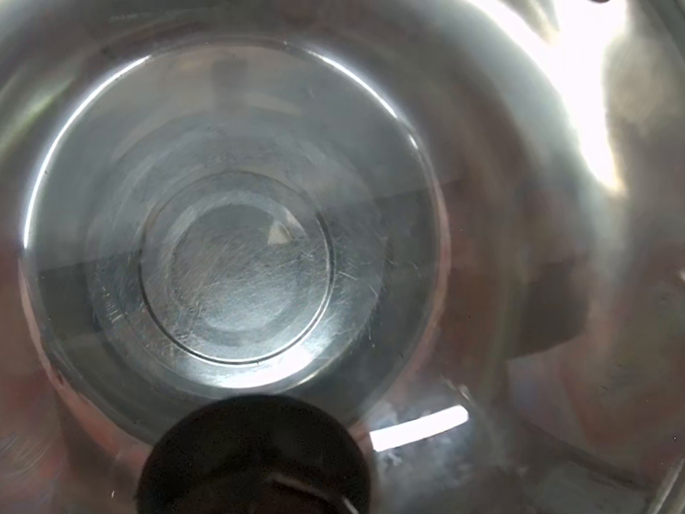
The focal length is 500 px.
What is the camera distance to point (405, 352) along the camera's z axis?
0.238m

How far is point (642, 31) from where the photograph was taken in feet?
0.403

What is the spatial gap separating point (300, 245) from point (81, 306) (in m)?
0.101

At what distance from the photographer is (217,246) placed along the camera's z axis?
21.7cm

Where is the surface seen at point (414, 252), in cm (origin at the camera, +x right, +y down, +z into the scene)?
(2.9, -0.1, 22.9)

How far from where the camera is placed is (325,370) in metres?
0.239

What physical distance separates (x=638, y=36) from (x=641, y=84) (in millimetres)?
12

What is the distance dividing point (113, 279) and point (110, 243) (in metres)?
0.015

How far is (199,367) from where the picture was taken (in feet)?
0.750

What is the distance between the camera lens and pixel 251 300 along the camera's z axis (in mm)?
226

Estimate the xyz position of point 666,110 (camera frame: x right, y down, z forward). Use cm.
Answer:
(7.2, -3.1, 13.2)

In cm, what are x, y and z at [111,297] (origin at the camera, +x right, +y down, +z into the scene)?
(-10.4, 1.7, 21.1)

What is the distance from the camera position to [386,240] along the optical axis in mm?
228

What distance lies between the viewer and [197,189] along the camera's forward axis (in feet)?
0.682

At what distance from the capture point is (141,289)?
0.214 meters
